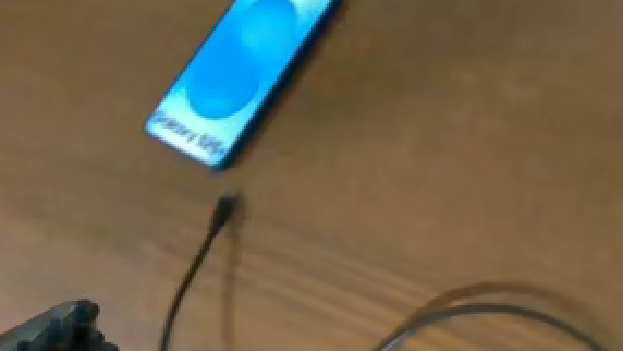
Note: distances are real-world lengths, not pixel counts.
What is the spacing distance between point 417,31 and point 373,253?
0.155 meters

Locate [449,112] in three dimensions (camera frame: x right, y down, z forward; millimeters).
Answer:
(89, -40, 446)

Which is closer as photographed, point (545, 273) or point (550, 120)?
point (545, 273)

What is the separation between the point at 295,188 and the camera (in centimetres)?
46.7

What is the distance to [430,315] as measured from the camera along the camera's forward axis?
1.331ft

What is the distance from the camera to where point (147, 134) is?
524 millimetres

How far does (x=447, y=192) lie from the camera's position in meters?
0.427

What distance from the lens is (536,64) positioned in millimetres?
435

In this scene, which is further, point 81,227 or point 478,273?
point 81,227

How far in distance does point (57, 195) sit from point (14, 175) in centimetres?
4.4

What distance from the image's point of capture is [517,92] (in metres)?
0.433

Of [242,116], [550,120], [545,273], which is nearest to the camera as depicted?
[545,273]

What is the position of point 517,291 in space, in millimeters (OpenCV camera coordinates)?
(115, 65, 392)

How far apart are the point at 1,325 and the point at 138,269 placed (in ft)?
0.317

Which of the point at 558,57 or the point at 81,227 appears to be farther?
the point at 81,227

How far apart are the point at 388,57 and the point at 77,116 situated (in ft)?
0.772

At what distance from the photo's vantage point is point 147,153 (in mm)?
519

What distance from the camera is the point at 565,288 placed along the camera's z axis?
1.254 ft

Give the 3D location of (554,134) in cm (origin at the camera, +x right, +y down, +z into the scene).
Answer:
(14.8, -2.4, 41.4)

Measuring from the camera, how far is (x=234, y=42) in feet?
1.698

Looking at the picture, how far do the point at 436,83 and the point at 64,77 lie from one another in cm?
29.1

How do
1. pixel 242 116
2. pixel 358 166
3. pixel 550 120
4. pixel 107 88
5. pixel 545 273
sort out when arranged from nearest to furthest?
pixel 545 273 < pixel 550 120 < pixel 358 166 < pixel 242 116 < pixel 107 88

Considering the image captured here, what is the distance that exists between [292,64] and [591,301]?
25.2 cm
